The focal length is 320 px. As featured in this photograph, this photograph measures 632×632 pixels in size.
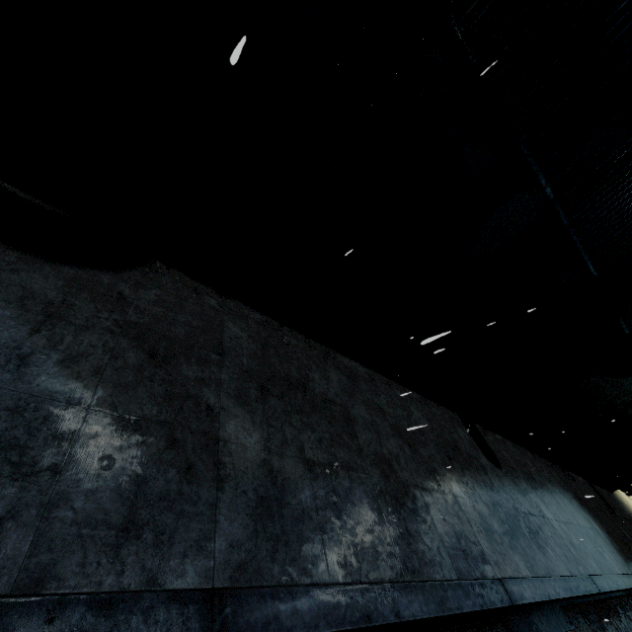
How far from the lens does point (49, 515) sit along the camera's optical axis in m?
2.10

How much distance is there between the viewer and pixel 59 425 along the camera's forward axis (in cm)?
250

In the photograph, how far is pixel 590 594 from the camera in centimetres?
705

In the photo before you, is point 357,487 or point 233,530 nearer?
point 233,530

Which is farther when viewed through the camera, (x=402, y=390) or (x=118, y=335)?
(x=402, y=390)

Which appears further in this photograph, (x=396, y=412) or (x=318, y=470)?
(x=396, y=412)

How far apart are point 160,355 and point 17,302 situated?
135 cm

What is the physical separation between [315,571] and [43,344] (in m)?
3.32

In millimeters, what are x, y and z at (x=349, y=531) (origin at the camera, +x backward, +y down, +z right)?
(-3695, 2523, 387)

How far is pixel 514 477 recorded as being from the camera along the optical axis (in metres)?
9.23

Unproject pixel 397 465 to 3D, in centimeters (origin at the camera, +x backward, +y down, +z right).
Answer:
(-541, 256, 139)

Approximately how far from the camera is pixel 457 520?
5457mm

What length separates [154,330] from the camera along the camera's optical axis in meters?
3.86

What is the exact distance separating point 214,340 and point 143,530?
8.10ft

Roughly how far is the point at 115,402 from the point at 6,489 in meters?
0.94

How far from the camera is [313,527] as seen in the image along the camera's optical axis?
11.2 feet

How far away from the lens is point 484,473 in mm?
7832

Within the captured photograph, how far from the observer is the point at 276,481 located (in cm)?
350

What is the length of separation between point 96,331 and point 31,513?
5.73 ft

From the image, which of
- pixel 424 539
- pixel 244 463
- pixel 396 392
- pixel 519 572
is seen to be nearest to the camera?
pixel 244 463

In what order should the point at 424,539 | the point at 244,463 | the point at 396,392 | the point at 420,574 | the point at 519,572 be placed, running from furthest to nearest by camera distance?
the point at 396,392 > the point at 519,572 > the point at 424,539 > the point at 420,574 > the point at 244,463

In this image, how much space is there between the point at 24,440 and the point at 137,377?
1044 mm

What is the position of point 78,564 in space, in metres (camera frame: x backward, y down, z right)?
(-2.03, 1.59, -1.53)
